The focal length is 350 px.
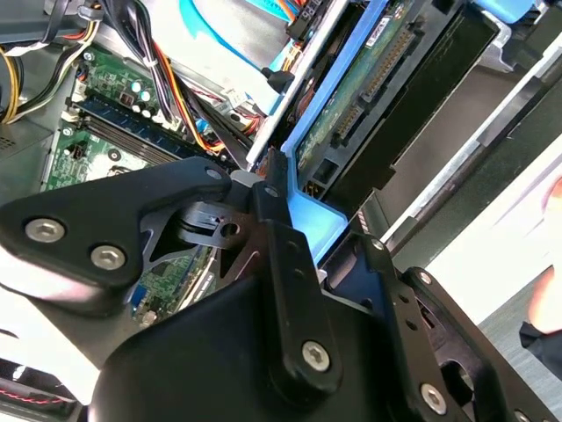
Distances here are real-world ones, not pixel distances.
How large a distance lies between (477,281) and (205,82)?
0.37 meters

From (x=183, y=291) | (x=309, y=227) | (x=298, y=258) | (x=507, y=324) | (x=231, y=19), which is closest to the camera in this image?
(x=298, y=258)

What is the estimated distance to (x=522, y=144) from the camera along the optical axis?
0.472 ft

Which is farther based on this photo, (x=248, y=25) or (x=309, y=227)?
(x=248, y=25)

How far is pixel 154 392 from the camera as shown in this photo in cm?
5.2

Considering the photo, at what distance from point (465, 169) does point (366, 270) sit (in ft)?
0.27

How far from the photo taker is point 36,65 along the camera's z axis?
0.29 metres

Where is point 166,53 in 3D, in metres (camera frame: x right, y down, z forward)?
(-0.095, -0.131, 0.290)

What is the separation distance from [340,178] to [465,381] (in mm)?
81

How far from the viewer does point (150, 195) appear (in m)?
0.09

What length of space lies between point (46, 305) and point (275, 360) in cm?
4.2

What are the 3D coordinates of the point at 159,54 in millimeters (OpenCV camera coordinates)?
(-80, -102, 228)

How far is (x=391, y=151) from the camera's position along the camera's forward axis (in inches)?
5.35

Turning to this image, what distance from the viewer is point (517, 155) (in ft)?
0.48

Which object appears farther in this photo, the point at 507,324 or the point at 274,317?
the point at 507,324

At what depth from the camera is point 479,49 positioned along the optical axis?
12.0 centimetres

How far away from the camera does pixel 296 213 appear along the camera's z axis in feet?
0.43

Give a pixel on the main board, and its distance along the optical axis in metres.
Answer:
[97,149], 0.319 metres
